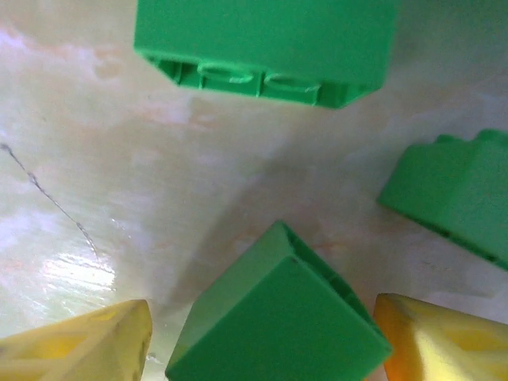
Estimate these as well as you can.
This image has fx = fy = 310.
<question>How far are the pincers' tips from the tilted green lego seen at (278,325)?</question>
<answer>32 millimetres, roughly.</answer>
